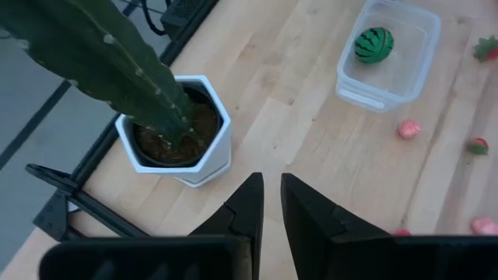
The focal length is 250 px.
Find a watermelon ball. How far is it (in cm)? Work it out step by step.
Position in the image: (374, 43)
Edges: (374, 28), (374, 63)
Apparent size = 63 - 28 = 35 px
True size ≈ 5.9 cm
Depth = focal length × true size / apparent size = 250 × 5.9 / 35 = 42.1 cm
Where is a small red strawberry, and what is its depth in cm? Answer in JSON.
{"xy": [478, 147], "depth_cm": 39.1}
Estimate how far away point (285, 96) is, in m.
0.460
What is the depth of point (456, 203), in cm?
38.3
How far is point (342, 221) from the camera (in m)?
0.065
